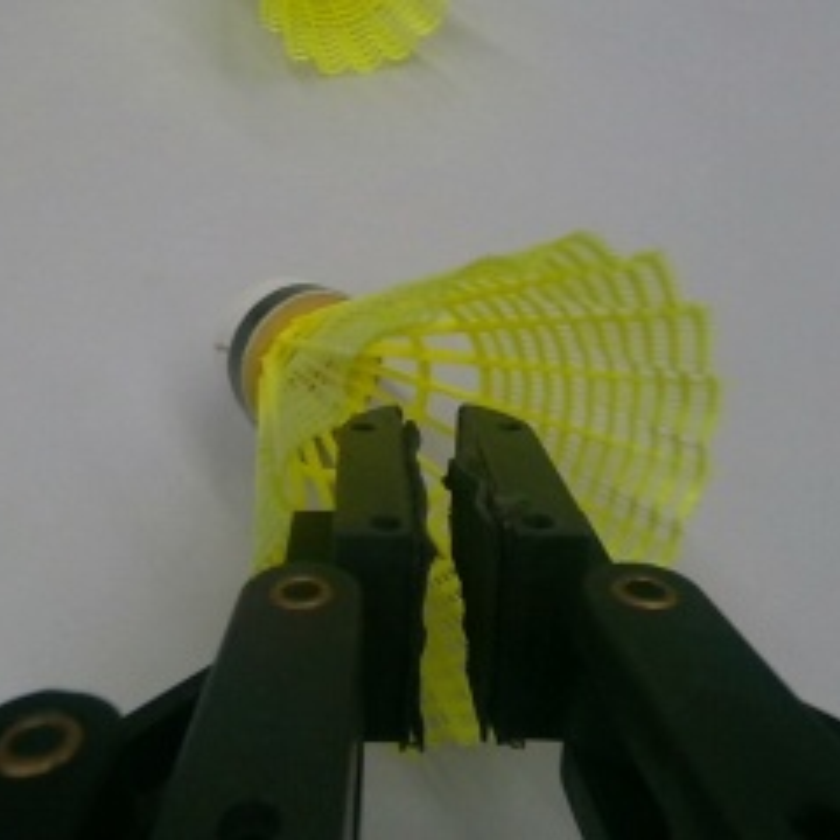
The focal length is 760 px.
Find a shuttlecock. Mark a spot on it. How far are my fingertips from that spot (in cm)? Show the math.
Where the fingertips would meet: at (426, 464), depth ~ 11.2 cm
Shuttlecock: at (348, 36), depth ~ 22.0 cm
Ahead = object depth - fingertip depth = 22.0 - 11.2 = 10.8 cm
Right of the fingertips ~ -1.4 cm
Down from the fingertips ~ -11.8 cm
Straight-line distance = sqrt(ahead**2 + right**2 + down**2) = sqrt(10.8**2 + (-1.4)**2 + (-11.8)**2) = 16.1 cm
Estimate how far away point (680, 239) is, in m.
0.187
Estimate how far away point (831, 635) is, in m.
0.130
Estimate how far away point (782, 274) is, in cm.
18.4
